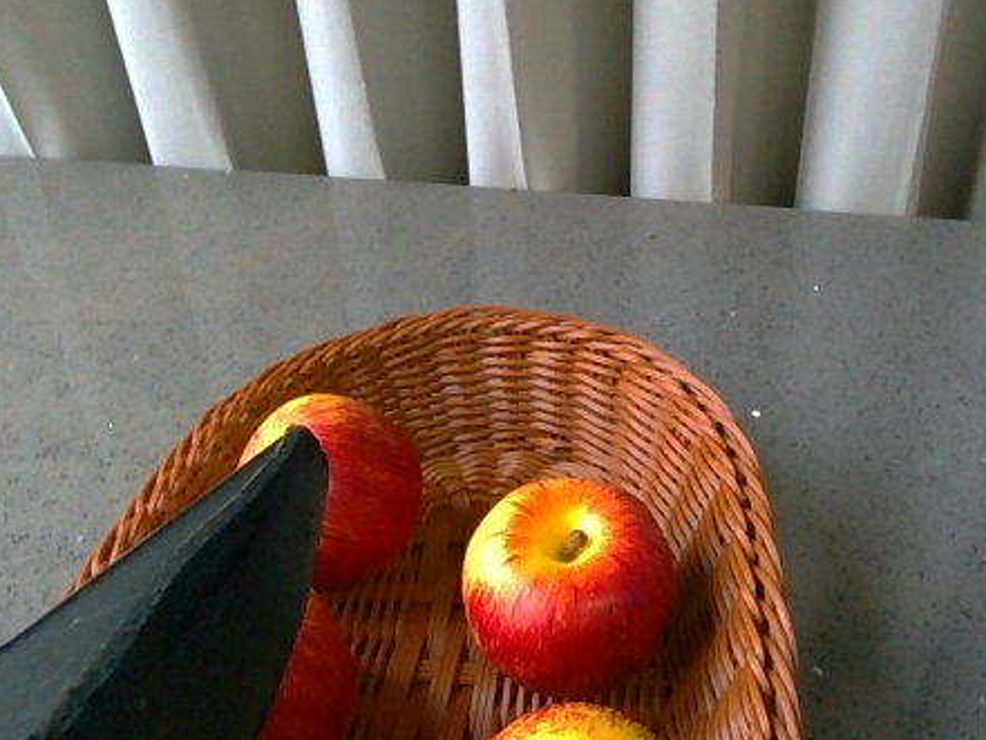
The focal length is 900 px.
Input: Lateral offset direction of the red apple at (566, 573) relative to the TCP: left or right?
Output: Should be left.
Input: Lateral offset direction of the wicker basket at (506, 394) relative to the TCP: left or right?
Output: Should be left.
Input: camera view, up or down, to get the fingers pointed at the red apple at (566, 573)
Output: Down from the camera's view.
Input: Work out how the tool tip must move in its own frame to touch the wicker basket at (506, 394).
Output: The gripper should go 53 mm left, 199 mm down and 269 mm forward.
